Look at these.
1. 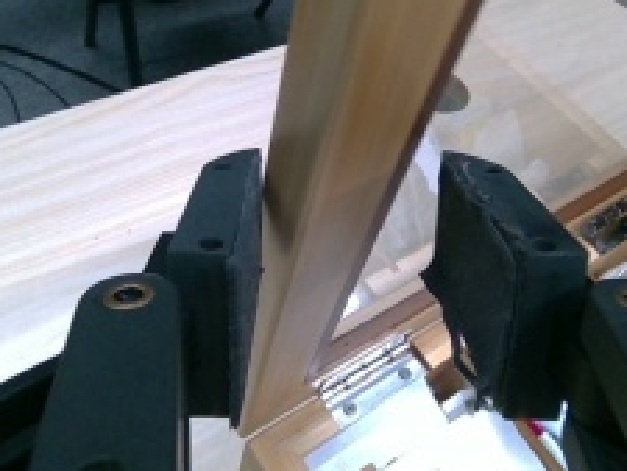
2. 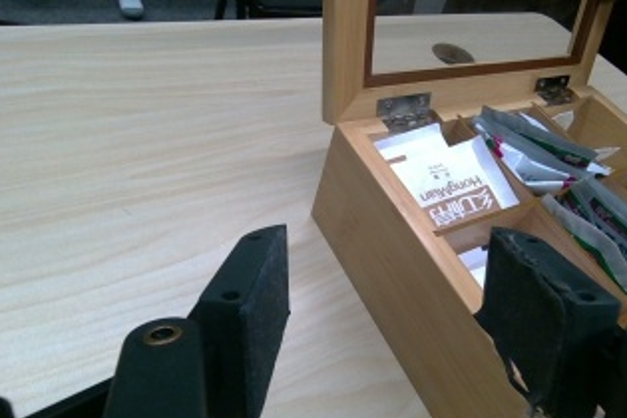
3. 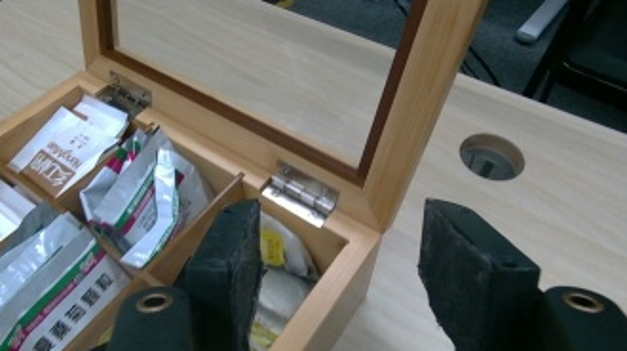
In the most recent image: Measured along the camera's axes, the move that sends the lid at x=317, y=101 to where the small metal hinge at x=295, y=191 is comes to 1.2 cm left, 4.7 cm down and 0.2 cm back.
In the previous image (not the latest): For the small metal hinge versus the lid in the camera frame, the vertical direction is down.
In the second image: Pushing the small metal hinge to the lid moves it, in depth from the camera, farther
